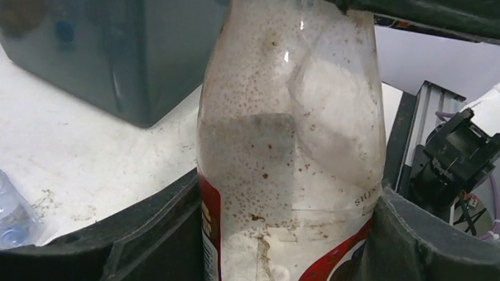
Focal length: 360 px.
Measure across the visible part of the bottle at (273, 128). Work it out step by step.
Actual size ≈ 5.2 cm
Edge pixels: (197, 128), (383, 128)
Size in the image = 383 - 197 = 186 px
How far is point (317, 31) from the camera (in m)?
0.085
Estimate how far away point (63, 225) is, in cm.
39.4
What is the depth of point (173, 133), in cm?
52.1
